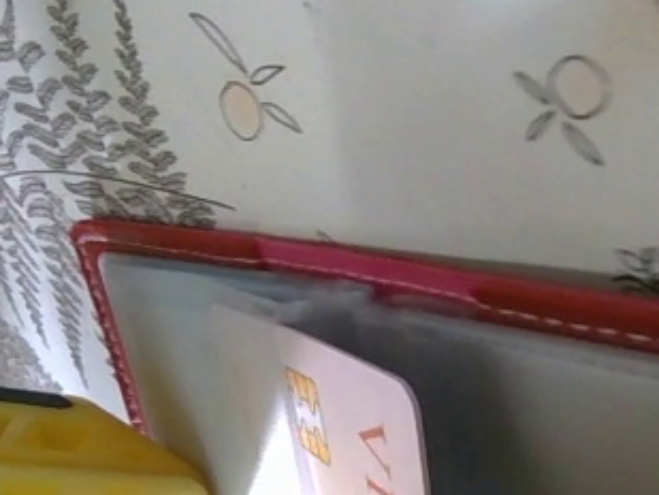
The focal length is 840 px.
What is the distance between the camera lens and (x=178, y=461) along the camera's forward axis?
149mm

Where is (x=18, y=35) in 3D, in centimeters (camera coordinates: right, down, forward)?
(-5.4, -3.7, 15.6)

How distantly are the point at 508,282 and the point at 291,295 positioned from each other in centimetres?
3.5

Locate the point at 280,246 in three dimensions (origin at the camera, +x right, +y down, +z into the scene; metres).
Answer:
(-0.007, 0.000, 0.116)

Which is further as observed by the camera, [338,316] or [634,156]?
[338,316]

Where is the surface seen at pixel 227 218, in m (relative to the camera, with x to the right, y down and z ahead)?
(-0.015, -0.004, 0.126)

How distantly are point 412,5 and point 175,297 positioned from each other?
6.9 centimetres

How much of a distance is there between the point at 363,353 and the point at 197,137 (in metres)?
0.042

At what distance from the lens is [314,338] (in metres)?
0.107

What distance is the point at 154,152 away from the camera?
0.442ft

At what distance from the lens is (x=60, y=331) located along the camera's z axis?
0.202m

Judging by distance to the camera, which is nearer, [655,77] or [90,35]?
[655,77]

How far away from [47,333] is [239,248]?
10.5 cm

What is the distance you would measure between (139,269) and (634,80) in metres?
0.095

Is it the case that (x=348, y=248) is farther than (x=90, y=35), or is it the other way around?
(x=90, y=35)

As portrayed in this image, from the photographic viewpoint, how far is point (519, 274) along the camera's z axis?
86 millimetres

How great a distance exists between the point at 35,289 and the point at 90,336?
0.082 ft

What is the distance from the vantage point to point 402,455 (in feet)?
0.282

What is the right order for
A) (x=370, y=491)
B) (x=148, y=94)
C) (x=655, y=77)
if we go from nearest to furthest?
1. (x=655, y=77)
2. (x=370, y=491)
3. (x=148, y=94)

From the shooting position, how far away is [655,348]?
7.4cm

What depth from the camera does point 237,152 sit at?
0.117 metres

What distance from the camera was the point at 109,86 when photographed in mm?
138

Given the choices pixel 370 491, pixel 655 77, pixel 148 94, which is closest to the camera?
pixel 655 77
